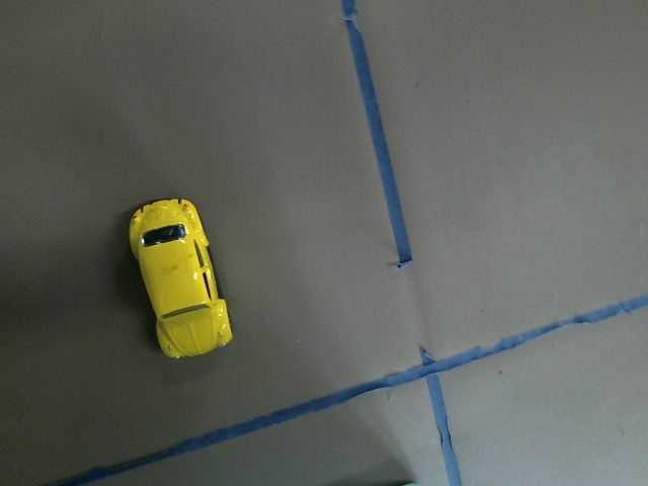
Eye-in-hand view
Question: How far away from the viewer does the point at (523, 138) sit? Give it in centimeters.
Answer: It's roughly 36.1cm from the lens.

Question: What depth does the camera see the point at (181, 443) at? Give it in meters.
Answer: Looks like 0.342m.

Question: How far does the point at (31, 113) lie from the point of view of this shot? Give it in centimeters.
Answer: About 29.9cm.

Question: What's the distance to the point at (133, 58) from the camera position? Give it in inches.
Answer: About 12.1in.

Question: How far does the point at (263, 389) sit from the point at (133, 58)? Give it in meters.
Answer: Roughly 0.247m.

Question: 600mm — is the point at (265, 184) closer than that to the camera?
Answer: Yes.

